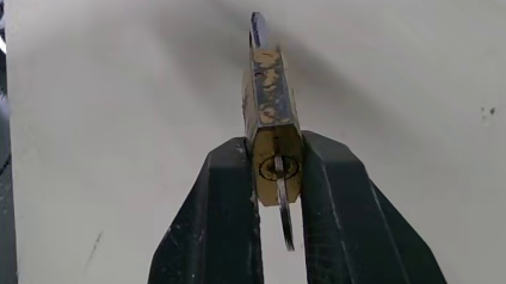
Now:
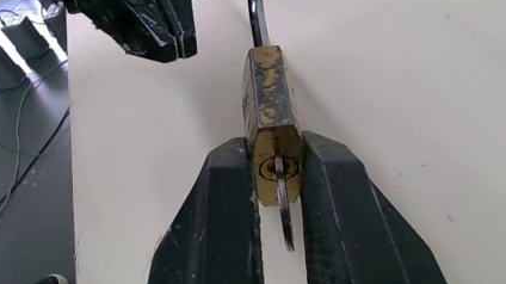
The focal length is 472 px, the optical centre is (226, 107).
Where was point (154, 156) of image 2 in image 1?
[92, 155]
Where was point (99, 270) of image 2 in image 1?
[40, 273]
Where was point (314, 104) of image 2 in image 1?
hidden
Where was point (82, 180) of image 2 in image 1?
[22, 185]
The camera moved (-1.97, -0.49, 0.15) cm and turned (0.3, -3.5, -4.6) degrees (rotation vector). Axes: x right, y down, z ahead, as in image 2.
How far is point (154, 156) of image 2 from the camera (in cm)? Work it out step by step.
Same point in image 1: (92, 155)
Lens distortion: small
Corrected for the turn = (92, 155) rotated by (-0.3, 3.5, 4.6) degrees = (119, 147)
Disparity in x = 119 − 154 = -35 px
Pixels from centre = 119 − 226 = -107 px
Depth = (focal length × move right − pixels from centre × move ahead) / disparity = (472 × (-1.97) − (-107) × 0.15) / (-35) = (-929.84 − (-16.05)) / (-35) = -913.79 / (-35) = 26.1 cm
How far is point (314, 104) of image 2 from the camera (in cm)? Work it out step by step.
Same point in image 1: hidden, so can't triangulate
Depth ≈ 25.4 cm
